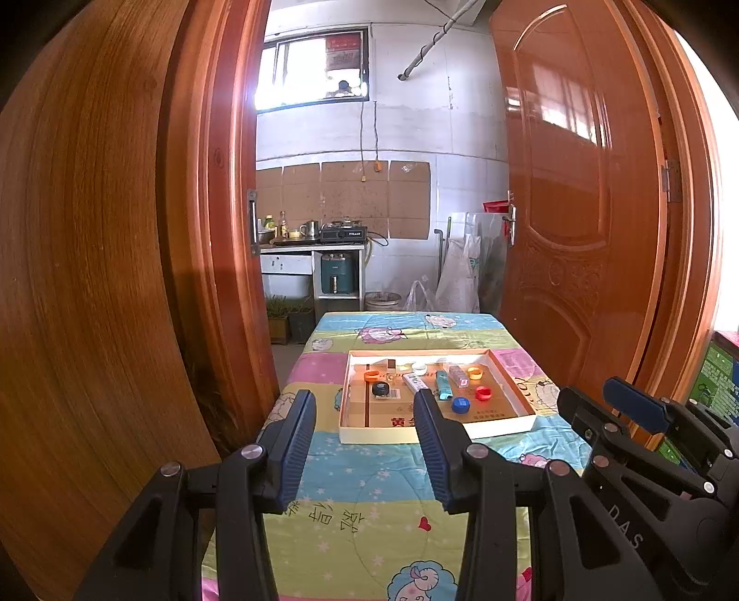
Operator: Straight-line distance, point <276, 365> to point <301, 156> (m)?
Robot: Roughly 1.7 meters
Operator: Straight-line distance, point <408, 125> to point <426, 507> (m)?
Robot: Roughly 2.5 meters
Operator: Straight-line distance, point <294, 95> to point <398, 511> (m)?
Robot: Roughly 2.9 meters
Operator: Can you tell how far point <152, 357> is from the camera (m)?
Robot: Roughly 0.2 meters
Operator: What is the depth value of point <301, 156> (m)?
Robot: Roughly 2.1 meters
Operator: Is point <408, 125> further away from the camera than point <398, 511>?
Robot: Yes
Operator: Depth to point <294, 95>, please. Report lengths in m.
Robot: Roughly 1.9 meters
